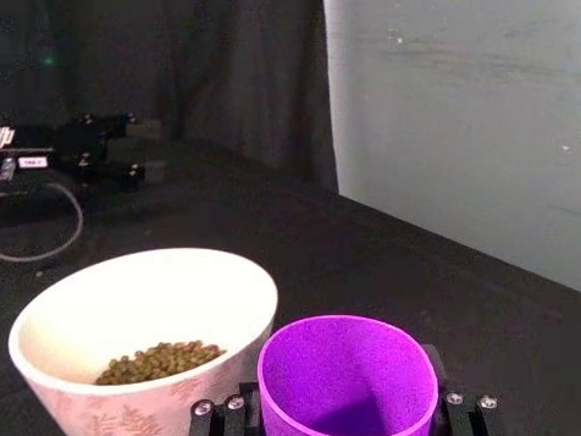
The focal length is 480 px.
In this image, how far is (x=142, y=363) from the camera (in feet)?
1.003

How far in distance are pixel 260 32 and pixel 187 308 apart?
2.461ft

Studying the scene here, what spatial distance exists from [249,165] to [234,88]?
0.922 ft

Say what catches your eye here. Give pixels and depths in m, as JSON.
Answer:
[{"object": "cup", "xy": [347, 390], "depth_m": 0.165}, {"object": "beans", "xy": [162, 359], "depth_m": 0.307}]

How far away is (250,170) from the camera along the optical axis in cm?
73.4

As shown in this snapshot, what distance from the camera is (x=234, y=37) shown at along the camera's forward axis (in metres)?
0.928

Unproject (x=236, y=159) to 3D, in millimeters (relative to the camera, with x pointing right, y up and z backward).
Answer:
(-89, 97, -792)

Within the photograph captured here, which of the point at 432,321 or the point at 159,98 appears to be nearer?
the point at 432,321

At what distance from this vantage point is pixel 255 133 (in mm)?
1006

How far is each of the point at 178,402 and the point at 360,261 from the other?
275 mm

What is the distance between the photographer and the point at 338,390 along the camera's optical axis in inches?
6.50

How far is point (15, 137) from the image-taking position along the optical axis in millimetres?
429

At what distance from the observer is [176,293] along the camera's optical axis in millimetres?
321

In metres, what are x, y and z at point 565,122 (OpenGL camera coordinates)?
(0.377, 0.130, -0.636)

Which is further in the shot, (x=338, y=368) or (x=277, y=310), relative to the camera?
(x=277, y=310)

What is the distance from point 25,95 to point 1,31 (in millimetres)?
107

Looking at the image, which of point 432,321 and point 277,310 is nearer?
point 432,321

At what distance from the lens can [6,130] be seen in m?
0.437
